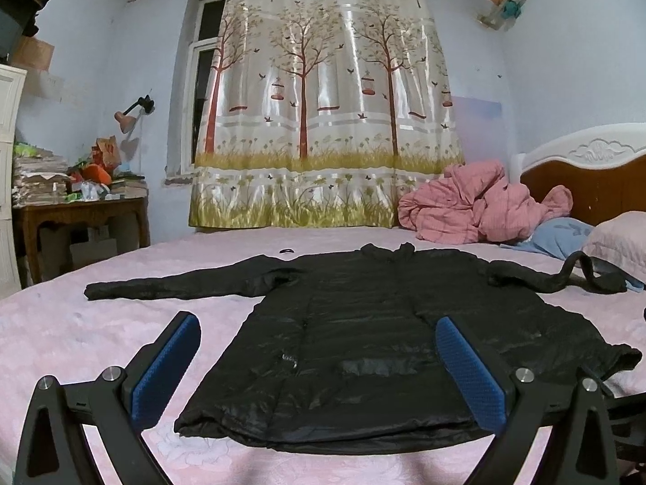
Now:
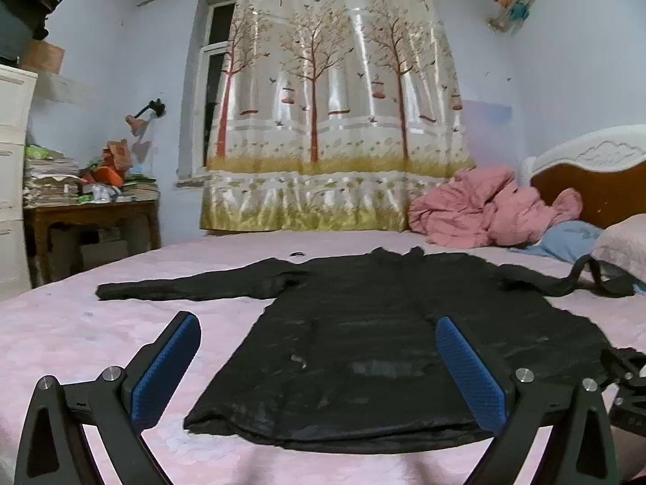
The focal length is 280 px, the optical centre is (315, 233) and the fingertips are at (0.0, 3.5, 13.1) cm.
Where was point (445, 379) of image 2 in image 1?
[440, 377]
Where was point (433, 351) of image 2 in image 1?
[426, 348]
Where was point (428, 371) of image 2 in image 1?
[421, 368]
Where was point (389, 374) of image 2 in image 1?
[382, 372]
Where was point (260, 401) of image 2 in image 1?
[251, 402]
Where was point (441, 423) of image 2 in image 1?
[435, 422]
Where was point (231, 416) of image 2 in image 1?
[222, 419]
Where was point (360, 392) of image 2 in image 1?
[353, 391]
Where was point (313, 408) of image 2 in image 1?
[305, 409]
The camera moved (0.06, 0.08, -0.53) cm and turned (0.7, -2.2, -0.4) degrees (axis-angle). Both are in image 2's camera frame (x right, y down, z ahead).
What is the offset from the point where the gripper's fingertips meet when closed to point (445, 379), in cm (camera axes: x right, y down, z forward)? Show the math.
Same point in image 1: (440, 377)
Lens distortion: too large to triangulate
Estimated depth ≈ 22.7 cm
Right of the camera ≈ 12.8 cm
Down from the camera ≈ 14.3 cm
Offset = (right, down, depth) − fingertips = (12.8, 14.3, 22.7) − (0.0, 3.5, 13.1) = (12.8, 10.8, 9.6) cm
Would closing now pinch that exact spot? no
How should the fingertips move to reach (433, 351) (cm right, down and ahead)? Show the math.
Same point in image 1: (426, 348)
Lens distortion: too large to triangulate
Estimated depth ≈ 29.0 cm
Right of the camera ≈ 14.0 cm
Down from the camera ≈ 13.9 cm
Offset = (right, down, depth) − fingertips = (14.0, 13.9, 29.0) − (0.0, 3.5, 13.1) = (14.0, 10.4, 15.9) cm
Would closing now pinch that exact spot? no
